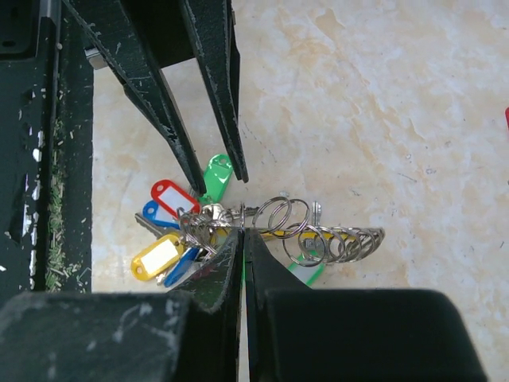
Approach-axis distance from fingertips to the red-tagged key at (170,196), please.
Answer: 8.6 cm
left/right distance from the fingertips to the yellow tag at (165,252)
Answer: 6.7 cm left
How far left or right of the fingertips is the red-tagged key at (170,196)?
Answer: 6.7 cm left
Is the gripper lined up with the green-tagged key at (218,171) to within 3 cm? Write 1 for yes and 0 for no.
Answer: 0
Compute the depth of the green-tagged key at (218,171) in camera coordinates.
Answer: 27.1 cm
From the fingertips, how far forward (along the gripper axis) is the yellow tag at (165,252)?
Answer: 4.2 cm
